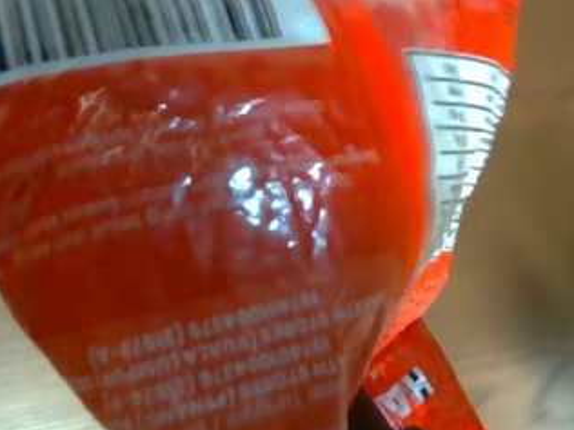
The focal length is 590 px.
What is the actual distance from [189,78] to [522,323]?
0.413 meters

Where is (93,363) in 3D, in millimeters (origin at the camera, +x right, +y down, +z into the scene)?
(-21, 16, 65)

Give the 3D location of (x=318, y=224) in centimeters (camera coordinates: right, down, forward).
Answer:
(0.4, 0.1, 7.4)

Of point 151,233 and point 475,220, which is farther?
point 475,220

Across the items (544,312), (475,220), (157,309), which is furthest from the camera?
(544,312)

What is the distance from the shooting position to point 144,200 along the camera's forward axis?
2.69 inches

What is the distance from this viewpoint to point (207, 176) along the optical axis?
0.234 ft

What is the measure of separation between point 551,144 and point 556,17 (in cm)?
9.6

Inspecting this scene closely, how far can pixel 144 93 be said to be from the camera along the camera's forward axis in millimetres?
75

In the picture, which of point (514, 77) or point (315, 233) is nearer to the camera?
point (315, 233)

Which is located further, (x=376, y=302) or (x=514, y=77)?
(x=514, y=77)

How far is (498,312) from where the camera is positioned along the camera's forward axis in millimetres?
422

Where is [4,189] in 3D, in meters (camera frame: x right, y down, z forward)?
(-0.034, -0.003, 0.069)

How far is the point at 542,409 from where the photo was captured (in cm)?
44.7

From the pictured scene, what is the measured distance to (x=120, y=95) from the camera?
2.91 inches

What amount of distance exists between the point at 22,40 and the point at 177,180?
0.097 ft

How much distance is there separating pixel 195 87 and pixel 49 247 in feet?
0.090

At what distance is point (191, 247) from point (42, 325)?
19mm

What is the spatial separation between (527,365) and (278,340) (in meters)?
0.421

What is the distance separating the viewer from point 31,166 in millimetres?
70

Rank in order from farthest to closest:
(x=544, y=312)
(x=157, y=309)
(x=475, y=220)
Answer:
(x=544, y=312)
(x=475, y=220)
(x=157, y=309)

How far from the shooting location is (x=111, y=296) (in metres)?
0.065

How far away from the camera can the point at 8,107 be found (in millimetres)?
72
